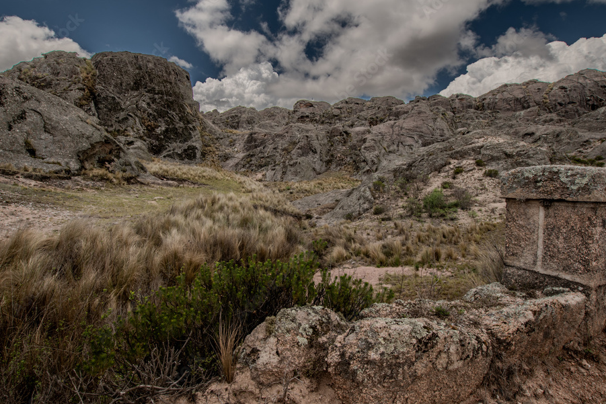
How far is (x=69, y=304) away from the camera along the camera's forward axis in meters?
2.45

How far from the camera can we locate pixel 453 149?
1462 centimetres

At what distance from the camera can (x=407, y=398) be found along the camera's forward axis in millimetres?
1482

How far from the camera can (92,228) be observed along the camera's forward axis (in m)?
4.63

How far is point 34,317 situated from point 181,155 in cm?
3243

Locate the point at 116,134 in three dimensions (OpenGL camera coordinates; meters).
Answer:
(-17.40, 6.31, -25.36)

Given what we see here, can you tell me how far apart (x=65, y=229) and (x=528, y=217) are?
621 centimetres

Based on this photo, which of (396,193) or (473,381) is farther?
(396,193)

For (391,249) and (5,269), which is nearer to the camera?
(5,269)

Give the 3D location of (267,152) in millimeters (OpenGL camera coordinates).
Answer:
(-5115, 7257, -39072)

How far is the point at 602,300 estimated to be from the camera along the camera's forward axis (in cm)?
234

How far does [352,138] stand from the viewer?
36639 mm

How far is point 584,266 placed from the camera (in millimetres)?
2277

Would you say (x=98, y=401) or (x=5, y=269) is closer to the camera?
(x=98, y=401)

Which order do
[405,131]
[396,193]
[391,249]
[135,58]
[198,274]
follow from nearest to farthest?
[198,274]
[391,249]
[396,193]
[135,58]
[405,131]

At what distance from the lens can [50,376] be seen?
1.57 metres

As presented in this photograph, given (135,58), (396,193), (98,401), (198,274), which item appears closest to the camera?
(98,401)

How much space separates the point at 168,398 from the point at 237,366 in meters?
0.39

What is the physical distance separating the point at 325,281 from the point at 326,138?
35506 mm

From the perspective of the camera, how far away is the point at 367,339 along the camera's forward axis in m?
1.62

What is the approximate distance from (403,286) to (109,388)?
364 centimetres

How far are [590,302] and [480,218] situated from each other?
6.65 metres

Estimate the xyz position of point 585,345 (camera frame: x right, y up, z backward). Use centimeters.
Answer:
(229, -116, -219)
